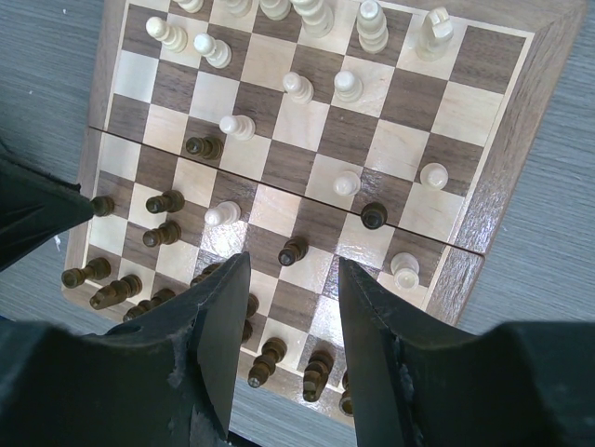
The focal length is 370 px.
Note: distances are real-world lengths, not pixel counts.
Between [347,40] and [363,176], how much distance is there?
0.080 meters

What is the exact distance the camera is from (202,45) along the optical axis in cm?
20.6

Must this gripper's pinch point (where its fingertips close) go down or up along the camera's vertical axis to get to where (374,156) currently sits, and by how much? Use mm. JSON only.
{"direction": "up", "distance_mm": 58}

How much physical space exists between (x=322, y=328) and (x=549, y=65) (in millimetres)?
200

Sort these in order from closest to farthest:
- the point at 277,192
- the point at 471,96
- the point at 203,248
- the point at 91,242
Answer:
the point at 471,96 < the point at 277,192 < the point at 203,248 < the point at 91,242

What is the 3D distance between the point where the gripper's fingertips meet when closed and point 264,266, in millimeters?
100

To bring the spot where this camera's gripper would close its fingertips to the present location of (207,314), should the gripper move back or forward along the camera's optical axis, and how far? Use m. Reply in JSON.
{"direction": "back", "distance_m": 0.062}

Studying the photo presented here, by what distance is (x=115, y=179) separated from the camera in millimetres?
265

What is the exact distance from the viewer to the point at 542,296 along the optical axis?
23.0 centimetres

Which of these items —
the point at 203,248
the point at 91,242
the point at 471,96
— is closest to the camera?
the point at 471,96

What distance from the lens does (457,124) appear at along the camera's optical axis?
205 millimetres

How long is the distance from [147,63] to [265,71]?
85 millimetres

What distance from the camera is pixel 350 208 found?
8.91 inches

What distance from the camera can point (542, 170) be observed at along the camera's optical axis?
0.220 meters

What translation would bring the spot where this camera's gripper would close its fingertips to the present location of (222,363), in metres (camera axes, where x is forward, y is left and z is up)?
(-0.047, 0.019, -0.022)

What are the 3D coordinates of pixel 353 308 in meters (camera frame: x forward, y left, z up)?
(0.109, -0.016, -0.025)

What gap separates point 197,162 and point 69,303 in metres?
0.198

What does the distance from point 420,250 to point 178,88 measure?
18.9 cm

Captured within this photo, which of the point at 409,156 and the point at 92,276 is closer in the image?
the point at 409,156

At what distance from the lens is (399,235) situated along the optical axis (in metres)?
0.222

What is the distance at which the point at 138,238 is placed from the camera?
0.882ft

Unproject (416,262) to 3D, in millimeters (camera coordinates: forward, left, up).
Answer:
(218, -70, -23)

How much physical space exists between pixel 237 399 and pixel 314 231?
6.55 inches

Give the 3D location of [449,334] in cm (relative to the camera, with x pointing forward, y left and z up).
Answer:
(7.2, -3.0, -2.2)

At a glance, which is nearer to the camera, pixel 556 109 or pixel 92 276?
pixel 556 109

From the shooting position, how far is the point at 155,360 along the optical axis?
0.055 meters

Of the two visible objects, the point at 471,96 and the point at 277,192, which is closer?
the point at 471,96
